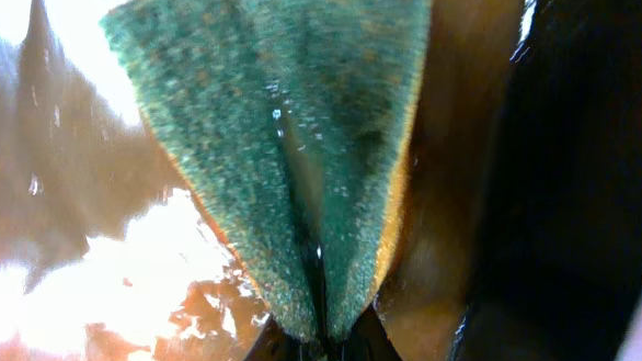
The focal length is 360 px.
Q1. Am I, at my fingertips, closer than 6.1 cm to the folded green sponge at (294, 143)? Reply YES or NO.
A1. YES

